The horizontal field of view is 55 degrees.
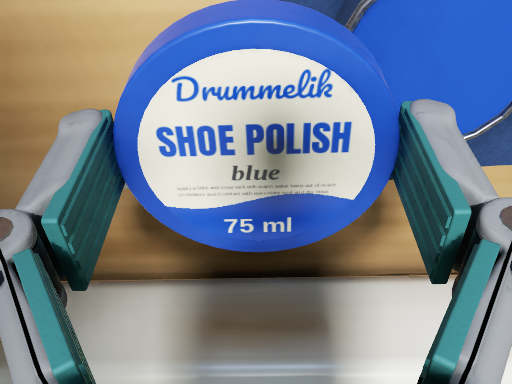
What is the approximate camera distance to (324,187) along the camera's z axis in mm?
140

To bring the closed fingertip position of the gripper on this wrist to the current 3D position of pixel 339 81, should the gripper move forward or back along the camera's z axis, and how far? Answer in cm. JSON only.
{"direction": "back", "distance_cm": 1.8}

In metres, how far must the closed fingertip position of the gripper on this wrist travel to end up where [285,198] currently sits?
0.016

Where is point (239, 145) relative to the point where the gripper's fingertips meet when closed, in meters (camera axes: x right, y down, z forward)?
(-0.004, -0.002, -0.006)

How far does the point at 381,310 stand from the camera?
243 mm

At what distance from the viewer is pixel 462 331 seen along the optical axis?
0.078 m

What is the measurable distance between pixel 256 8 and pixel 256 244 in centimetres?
7.3

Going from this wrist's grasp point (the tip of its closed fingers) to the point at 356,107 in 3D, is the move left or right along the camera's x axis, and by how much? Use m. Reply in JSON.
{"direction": "right", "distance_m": 0.025}

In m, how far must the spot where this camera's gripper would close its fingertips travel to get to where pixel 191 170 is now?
0.019

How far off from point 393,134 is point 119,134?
7.2 cm

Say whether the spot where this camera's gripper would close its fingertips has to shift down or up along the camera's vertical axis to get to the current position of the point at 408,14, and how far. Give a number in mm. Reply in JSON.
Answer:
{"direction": "up", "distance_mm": 46}

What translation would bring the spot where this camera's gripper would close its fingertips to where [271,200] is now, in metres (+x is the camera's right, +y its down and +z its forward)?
(0.004, 0.013, 0.007)

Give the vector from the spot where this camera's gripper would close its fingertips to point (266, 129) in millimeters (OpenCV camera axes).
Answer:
(3, -6, -9)

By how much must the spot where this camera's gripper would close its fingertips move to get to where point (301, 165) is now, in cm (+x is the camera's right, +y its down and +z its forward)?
(1.2, 0.3, -0.1)

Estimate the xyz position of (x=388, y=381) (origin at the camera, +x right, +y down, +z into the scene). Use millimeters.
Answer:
(60, 85, 220)

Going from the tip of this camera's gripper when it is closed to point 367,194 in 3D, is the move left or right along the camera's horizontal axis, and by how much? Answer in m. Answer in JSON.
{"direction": "right", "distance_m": 0.032}

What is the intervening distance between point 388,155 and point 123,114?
7.1cm

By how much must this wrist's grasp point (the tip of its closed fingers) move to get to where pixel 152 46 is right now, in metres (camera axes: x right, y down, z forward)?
(-0.025, -0.025, -0.016)

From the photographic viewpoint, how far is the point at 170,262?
10.35 inches

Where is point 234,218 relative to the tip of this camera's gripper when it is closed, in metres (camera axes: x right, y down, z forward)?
(-0.007, 0.018, 0.012)
